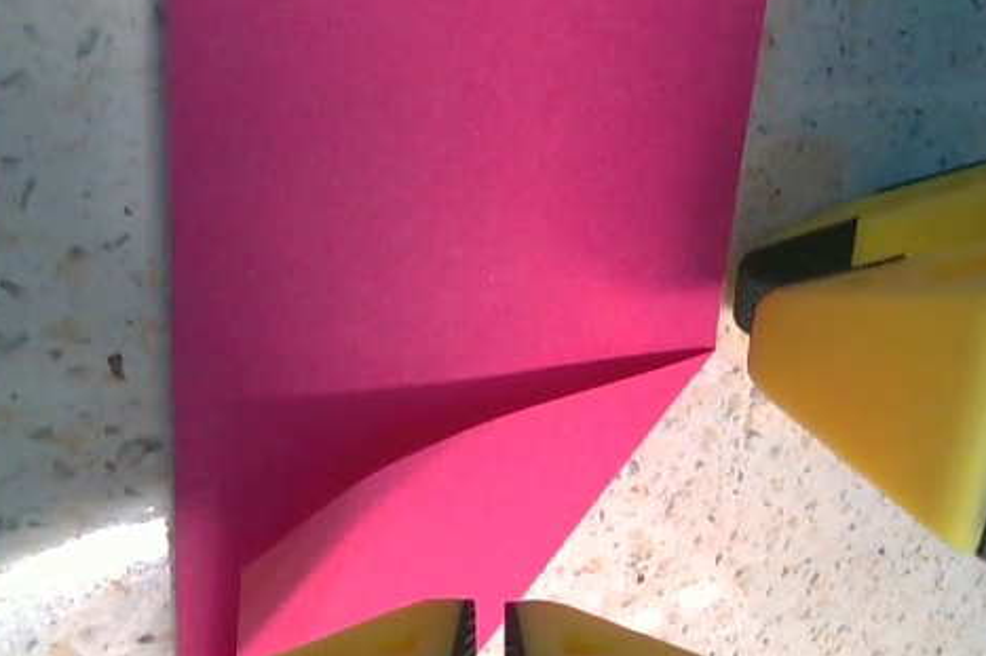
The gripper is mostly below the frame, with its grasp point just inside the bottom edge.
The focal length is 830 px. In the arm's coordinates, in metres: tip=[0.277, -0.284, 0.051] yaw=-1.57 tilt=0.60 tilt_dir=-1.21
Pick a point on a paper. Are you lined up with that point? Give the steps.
Paper: pixel (463, 53)
Going straight down, the gripper lands at: (354, 503)
Gap right in the image ≈ 0.018 m
Gap up in the image ≈ 0.066 m
Image right, in the arm's axes = (cos(yaw), sin(yaw)) = (cos(-1.57), sin(-1.57)) = (0.001, -1.000)
Image up, in the arm's axes = (-sin(yaw), cos(yaw)) = (1.000, 0.001)
Move = gap right × image right + gap up × image up = 0.018 × (0.001, -1.000) + 0.066 × (1.000, 0.001) = (0.066, -0.018) m
New position = tip + move = (0.277, -0.284) + (0.066, -0.018) = (0.343, -0.302) m
Distance to move = √(0.066² + (-0.018)²) = 0.068 m
Lined up (within 0.02 m)? 0.068 ≥ 0.02, so no
